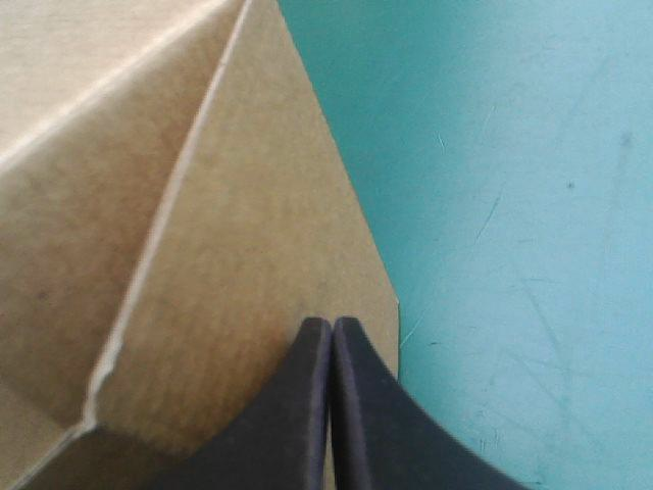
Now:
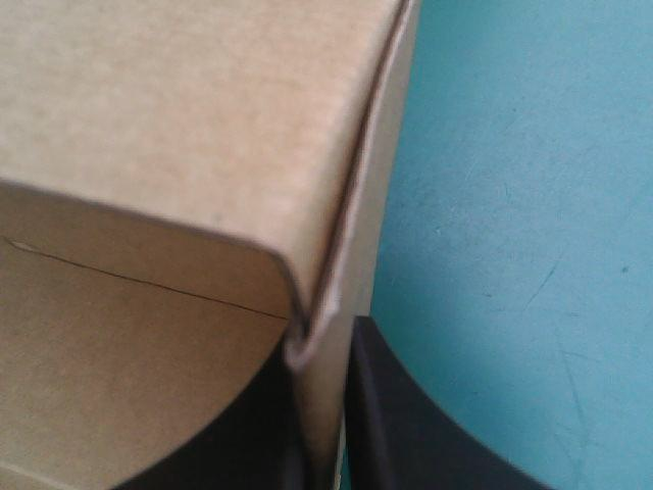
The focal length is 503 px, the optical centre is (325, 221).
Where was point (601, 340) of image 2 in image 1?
[561, 259]
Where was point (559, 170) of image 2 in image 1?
[488, 112]
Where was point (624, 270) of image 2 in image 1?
[570, 186]
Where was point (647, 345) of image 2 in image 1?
[612, 254]
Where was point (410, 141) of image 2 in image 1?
[341, 117]
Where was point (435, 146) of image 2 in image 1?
[365, 116]
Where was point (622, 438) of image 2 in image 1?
[609, 360]
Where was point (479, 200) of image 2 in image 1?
[413, 154]
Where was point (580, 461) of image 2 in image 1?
[565, 397]
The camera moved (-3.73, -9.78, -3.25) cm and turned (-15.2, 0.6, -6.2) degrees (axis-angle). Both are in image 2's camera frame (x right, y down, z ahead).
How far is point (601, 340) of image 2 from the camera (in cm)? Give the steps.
Same point in image 1: (561, 259)
Lens distortion: small
Corrected for the turn = (561, 259) rotated by (15.2, -0.6, 6.2) degrees = (558, 150)
Shift in y = 150 - 340 = -190 px
Pixels from centre = 150 - 221 = -71 px
Depth = (focal length * move down - pixels from centre * move ahead) / shift = (503 * (-9.78) - (-71) * (-3.25)) / (-190) = (-4919.34 - 230.75) / (-190) = -5150.09 / (-190) = 27.1 cm
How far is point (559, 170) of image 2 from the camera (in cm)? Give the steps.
Same point in image 1: (488, 112)
Lens distortion: small
Corrected for the turn = (488, 112) rotated by (15.2, -0.6, 6.2) degrees = (517, -18)
Shift in y = -18 - 170 = -188 px
Pixels from centre = -18 - 221 = -239 px
Depth = (focal length * move down - pixels from centre * move ahead) / shift = (503 * (-9.78) - (-239) * (-3.25)) / (-188) = (-4919.34 - 776.75) / (-188) = -5696.09 / (-188) = 30.3 cm
